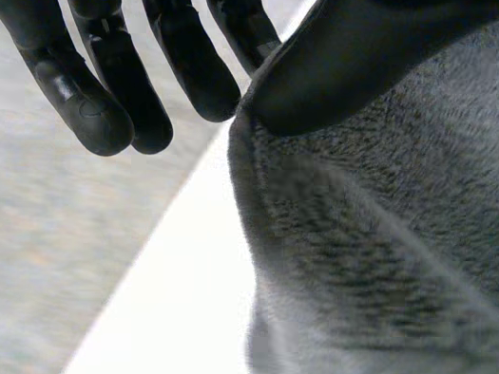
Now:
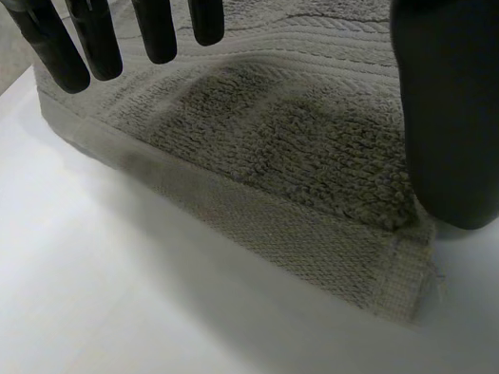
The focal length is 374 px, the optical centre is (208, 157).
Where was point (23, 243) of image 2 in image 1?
out of view
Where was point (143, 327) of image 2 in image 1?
out of view
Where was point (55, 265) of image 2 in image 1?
out of view
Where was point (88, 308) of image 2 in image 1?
out of view
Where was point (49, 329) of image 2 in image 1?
out of view
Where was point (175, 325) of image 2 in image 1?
out of view
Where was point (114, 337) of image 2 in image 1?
out of view
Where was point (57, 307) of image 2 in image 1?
out of view
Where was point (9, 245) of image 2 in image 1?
out of view
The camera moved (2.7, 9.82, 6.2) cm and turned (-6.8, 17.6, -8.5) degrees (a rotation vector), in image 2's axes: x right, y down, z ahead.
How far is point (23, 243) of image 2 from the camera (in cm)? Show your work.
Match in image 1: out of view, so can't triangulate
Depth ≈ 20.4 cm
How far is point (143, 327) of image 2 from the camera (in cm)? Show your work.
Match in image 1: out of view, so can't triangulate
Depth ≈ 11.9 cm
